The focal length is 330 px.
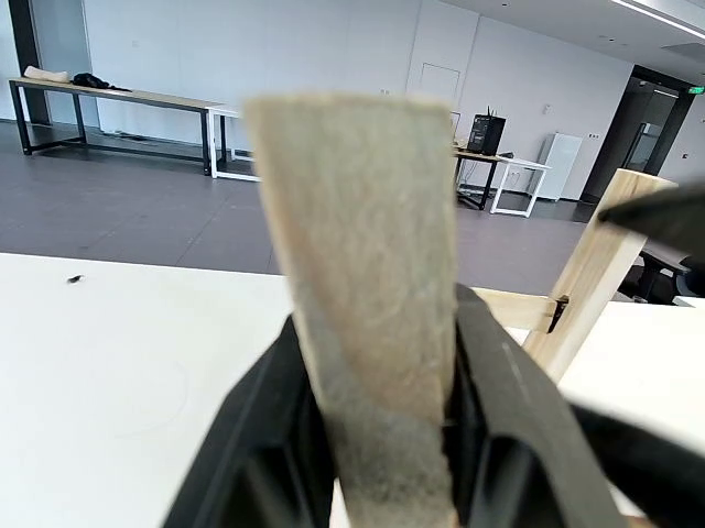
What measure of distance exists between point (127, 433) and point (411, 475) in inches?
11.33

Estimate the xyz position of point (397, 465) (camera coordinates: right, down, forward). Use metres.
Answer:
(0.006, 0.034, 0.062)

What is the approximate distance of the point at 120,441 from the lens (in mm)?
254

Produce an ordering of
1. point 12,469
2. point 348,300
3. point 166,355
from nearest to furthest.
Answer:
point 348,300
point 12,469
point 166,355

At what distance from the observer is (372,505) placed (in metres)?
0.066

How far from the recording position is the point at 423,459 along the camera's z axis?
6.1cm

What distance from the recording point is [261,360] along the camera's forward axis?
0.063 m

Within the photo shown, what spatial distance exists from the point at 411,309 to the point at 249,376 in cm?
3.2

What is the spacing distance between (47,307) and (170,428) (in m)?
0.238

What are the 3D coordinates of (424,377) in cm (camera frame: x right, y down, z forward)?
(1.1, 1.6, 5.7)

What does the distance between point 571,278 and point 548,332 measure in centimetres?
4.5

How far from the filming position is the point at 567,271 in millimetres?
262

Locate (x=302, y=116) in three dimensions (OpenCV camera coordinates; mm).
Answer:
(-9, -24, 48)

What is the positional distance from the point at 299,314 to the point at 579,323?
0.270 m

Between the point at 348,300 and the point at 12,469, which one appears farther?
the point at 12,469

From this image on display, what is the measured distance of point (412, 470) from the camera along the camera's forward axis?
62 millimetres

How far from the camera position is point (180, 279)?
1.476ft

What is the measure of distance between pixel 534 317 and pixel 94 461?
0.343 meters

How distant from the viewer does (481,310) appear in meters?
0.069

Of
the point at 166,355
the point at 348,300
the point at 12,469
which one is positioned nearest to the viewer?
the point at 348,300

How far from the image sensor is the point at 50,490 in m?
0.215

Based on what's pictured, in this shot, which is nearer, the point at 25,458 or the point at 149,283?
the point at 25,458
